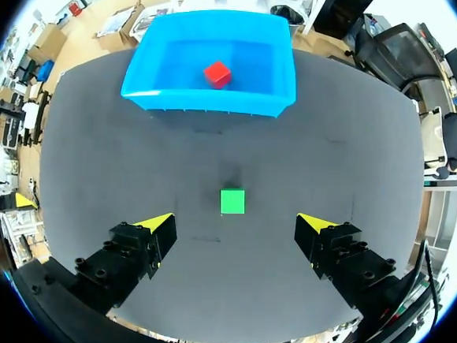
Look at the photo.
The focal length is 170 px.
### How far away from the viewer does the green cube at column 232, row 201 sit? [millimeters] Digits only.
200

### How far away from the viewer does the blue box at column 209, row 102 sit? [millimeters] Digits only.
201

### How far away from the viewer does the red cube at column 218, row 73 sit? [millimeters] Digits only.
212

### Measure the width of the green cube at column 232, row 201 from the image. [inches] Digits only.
1.2

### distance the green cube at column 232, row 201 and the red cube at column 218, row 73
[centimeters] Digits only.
17.4

